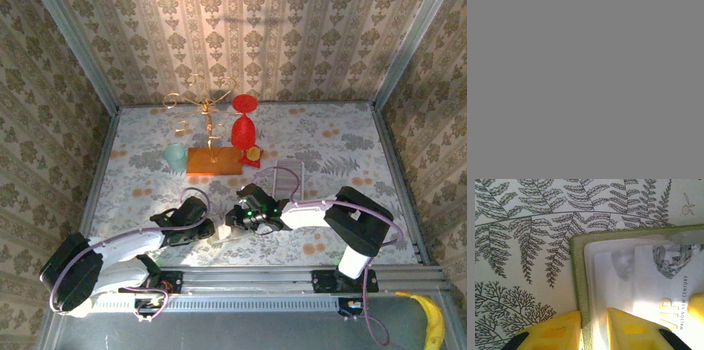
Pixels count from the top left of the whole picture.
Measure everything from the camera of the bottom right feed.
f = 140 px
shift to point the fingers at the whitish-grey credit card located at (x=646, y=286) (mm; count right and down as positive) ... 39, -13
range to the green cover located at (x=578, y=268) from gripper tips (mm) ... 34
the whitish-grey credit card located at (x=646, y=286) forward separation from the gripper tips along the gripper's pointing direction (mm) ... 16
